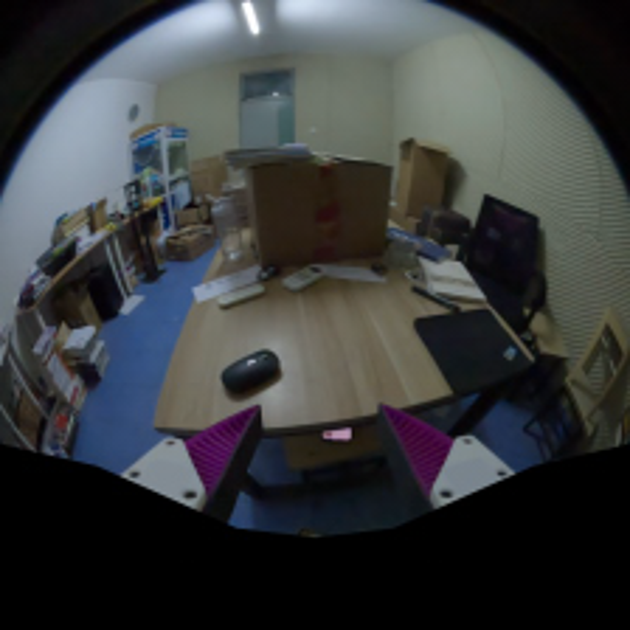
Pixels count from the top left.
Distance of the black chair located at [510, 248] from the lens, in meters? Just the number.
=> 1.12
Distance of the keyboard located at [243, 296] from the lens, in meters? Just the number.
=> 0.58
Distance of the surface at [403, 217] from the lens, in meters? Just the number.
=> 2.19
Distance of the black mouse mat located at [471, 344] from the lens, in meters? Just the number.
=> 0.44
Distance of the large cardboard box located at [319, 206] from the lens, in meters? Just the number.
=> 0.63
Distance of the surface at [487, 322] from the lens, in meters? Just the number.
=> 0.50
